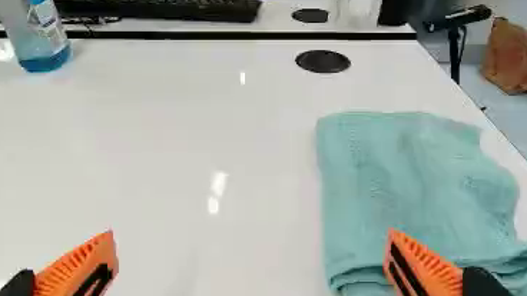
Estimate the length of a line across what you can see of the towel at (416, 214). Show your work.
True size ≈ 15.0 cm
Edge pixels: (321, 221), (516, 207)
Size in the image = √((516 - 321)² + (221 - 207)²) = 196 px
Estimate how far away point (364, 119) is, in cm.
38.9
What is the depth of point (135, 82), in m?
0.511
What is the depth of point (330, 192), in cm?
32.2
